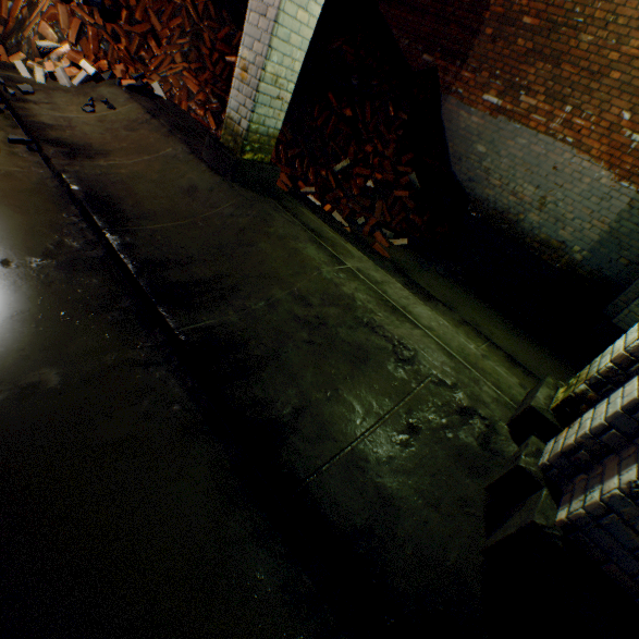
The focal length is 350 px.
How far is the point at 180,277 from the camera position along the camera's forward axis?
2.70m

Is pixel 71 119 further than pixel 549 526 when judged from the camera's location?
Yes

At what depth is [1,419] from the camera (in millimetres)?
1601

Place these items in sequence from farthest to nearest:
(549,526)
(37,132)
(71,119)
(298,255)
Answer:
1. (71,119)
2. (37,132)
3. (298,255)
4. (549,526)

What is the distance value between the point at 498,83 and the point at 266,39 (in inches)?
199

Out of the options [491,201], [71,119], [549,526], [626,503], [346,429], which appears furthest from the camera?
[491,201]

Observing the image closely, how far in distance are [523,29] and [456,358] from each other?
6.28 metres

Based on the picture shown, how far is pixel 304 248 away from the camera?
319 cm

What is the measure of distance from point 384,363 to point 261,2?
3356mm

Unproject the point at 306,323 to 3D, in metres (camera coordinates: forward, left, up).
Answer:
(2.68, 0.10, -0.04)

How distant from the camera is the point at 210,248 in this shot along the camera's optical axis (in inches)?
121

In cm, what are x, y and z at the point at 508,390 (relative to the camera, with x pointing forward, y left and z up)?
(271, -146, -55)

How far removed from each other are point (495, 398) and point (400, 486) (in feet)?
3.44

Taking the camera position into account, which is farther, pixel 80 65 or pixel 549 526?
pixel 80 65

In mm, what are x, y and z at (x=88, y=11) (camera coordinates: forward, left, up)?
(5105, 3406, 4546)

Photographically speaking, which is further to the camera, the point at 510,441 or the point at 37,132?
the point at 37,132

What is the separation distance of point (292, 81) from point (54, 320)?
3.12m

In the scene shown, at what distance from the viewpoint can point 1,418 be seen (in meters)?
1.61

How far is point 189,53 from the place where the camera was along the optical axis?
18.3ft

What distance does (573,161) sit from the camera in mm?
5788

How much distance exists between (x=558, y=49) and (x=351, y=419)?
6888 millimetres

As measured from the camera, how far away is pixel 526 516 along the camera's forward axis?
173 centimetres

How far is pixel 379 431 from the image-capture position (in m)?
2.22
